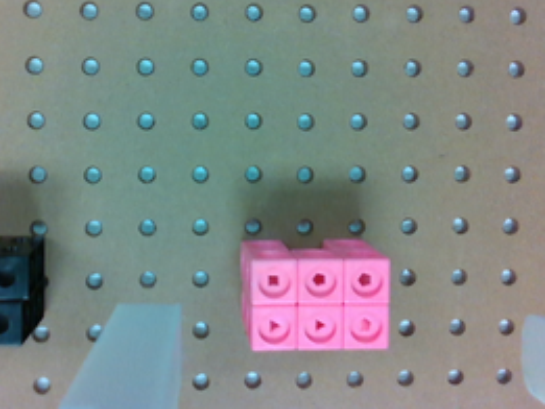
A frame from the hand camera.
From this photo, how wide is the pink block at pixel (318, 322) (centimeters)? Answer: Somewhere near 1.9 centimeters.
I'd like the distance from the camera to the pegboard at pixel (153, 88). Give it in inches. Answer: 11.8 inches, roughly.
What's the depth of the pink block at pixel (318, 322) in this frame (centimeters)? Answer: Approximately 27.4 centimeters.
